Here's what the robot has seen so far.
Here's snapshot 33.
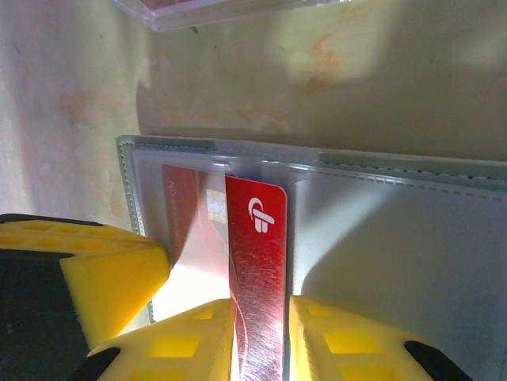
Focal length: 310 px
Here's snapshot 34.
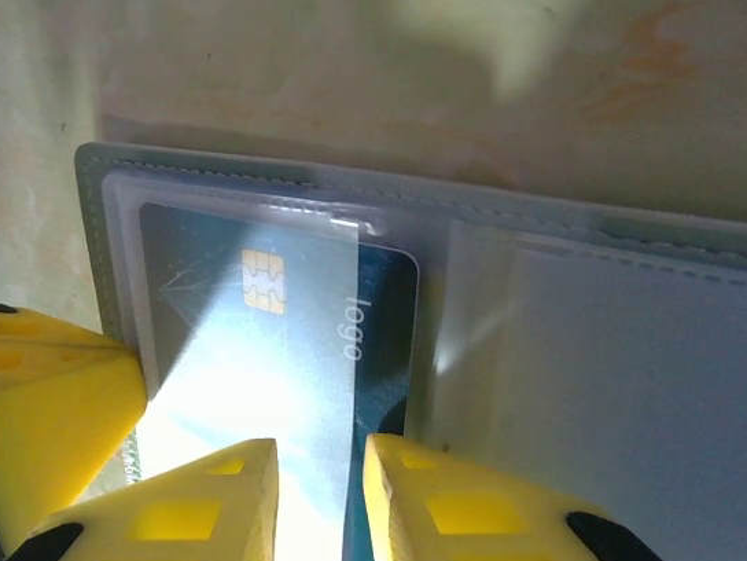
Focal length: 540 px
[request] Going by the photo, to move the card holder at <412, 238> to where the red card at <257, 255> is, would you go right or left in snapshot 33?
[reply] left
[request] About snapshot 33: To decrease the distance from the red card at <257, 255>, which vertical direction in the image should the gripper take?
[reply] up
